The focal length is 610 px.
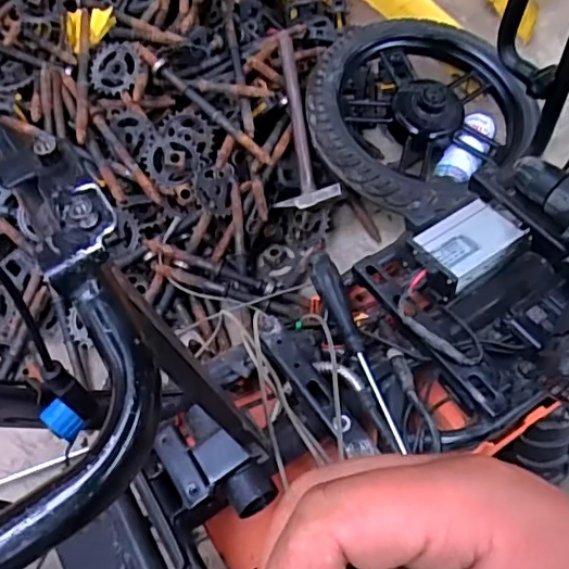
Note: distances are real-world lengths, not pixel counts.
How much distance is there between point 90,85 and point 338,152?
0.428 meters

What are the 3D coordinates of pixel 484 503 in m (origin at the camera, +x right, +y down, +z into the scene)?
(0.049, 0.054, 0.150)

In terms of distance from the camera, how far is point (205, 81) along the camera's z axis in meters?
1.009

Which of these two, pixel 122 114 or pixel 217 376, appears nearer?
pixel 217 376

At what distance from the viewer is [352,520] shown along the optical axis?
0.154 m

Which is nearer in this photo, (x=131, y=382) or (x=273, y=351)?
(x=131, y=382)

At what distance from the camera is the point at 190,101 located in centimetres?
101.3

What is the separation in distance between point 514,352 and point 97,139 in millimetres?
736

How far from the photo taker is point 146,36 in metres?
1.034

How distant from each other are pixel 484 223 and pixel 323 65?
20.49 inches

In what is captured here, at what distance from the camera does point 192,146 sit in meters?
1.009

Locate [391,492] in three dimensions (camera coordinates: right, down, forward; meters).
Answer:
(0.027, 0.053, 0.155)

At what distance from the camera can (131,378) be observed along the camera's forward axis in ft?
0.686

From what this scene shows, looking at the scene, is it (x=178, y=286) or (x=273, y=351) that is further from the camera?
(x=178, y=286)

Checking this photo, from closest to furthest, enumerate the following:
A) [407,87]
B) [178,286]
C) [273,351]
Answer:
[273,351] < [178,286] < [407,87]

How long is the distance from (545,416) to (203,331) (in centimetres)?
49.9

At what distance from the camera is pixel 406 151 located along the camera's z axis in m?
1.037

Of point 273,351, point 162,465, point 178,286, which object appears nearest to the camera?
point 162,465

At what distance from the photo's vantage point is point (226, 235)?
38.67 inches

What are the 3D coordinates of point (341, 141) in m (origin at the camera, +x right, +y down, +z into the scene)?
(0.090, -0.226, 0.964)

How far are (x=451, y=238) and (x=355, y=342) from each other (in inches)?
6.29

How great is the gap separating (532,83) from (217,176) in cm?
53.1

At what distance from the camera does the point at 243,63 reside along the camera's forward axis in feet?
3.452
